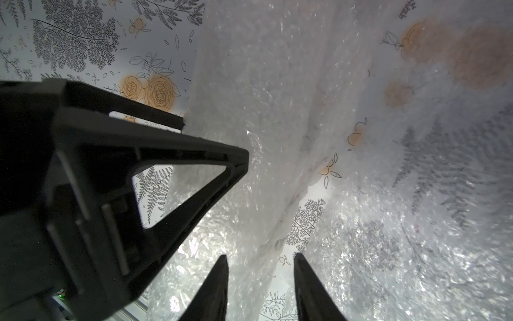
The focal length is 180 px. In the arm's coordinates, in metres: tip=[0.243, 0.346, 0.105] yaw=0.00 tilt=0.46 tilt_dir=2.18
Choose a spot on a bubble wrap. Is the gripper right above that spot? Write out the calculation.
Bubble wrap: at (410, 79)
Spot straight below the gripper: (284, 207)
Offset right in the image ≈ 0.099 m
Offset up in the image ≈ 0.109 m
Image right, in the arm's axes = (cos(yaw), sin(yaw)) = (cos(0.00), sin(0.00)) = (1.000, 0.000)
Image up, in the arm's axes = (-sin(yaw), cos(yaw)) = (0.000, 1.000)
Move = offset right * image right + offset up * image up = 0.099 * (1.000, 0.000) + 0.109 * (0.000, 1.000) = (0.099, 0.109) m
Target = tip + move = (0.243, 0.346) + (0.099, 0.109) = (0.342, 0.455) m
Distance to move = sqrt(0.099^2 + 0.109^2) = 0.147 m
Lined up (within 0.02 m)? 0.147 >= 0.02, so no
